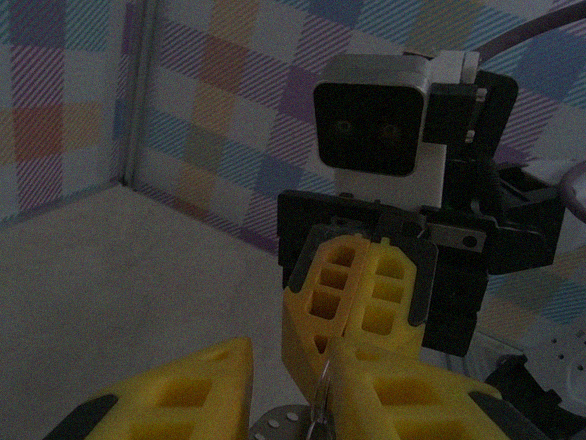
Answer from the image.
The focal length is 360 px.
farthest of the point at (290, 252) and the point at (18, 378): the point at (18, 378)
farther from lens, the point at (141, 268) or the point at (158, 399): the point at (141, 268)
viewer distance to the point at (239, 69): 69.1 centimetres
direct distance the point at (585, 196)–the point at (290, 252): 21.2 centimetres
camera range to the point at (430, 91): 12.8 centimetres
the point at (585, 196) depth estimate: 24.3 centimetres
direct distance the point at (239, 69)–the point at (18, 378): 58.8 centimetres
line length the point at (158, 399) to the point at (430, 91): 12.6 centimetres
